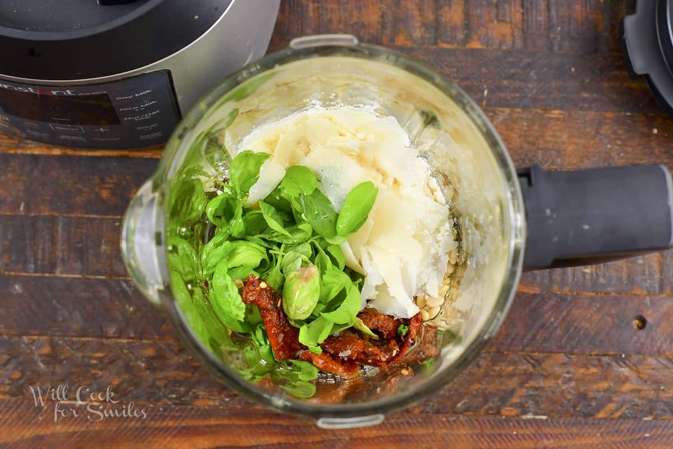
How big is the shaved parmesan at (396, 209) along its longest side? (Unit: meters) 0.108 meters or so.
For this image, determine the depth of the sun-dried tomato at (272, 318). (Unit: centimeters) 37.0 centimeters, roughly.
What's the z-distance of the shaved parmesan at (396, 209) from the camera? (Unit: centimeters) Looks like 38.4 centimeters.
